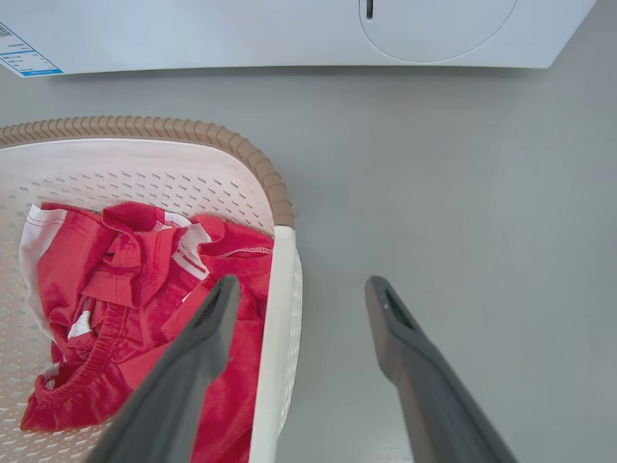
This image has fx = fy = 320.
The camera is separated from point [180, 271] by 23.5 cm.
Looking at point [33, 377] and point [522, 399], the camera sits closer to point [522, 399].
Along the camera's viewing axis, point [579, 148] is 22.4 cm out.
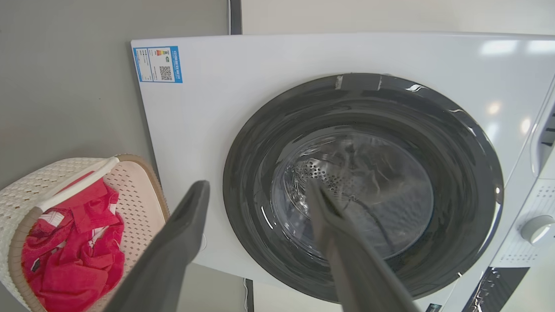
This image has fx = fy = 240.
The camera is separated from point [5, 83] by 29.2 cm.
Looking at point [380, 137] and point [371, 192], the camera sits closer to point [380, 137].
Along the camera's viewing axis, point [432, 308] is 49.8 cm out.
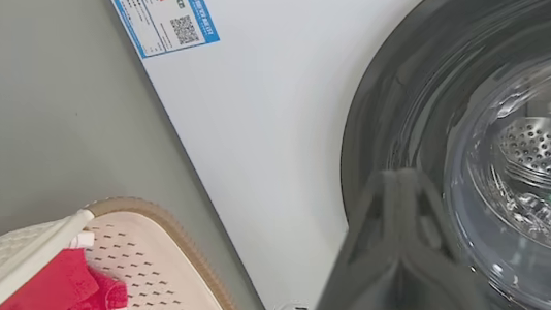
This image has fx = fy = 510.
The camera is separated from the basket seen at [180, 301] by 46.8 cm.
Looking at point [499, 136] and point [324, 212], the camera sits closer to point [499, 136].
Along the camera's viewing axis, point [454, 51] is 37.3 cm out.
